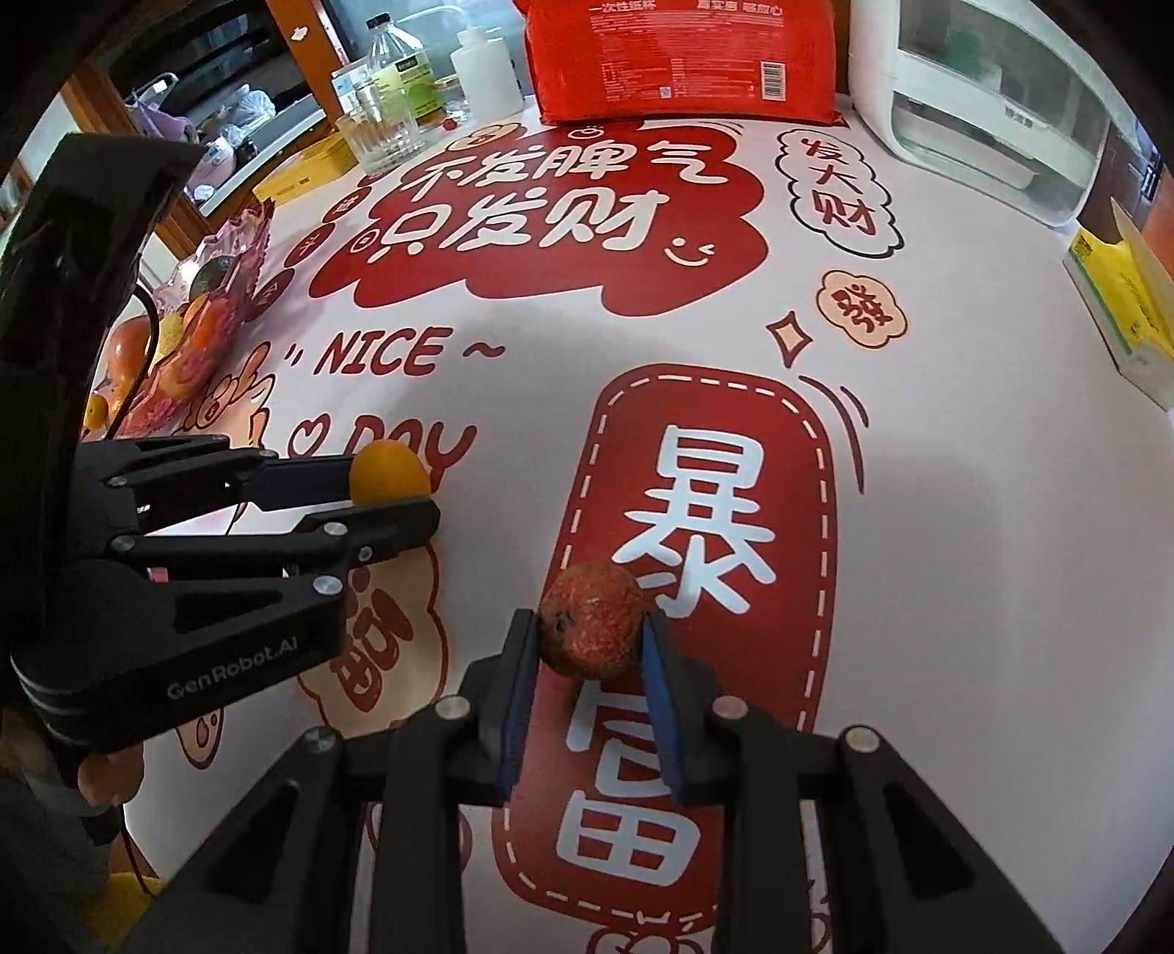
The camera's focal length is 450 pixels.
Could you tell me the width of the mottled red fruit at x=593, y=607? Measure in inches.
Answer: 1.0 in.
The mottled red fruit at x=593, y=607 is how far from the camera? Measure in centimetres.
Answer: 11.0 cm.
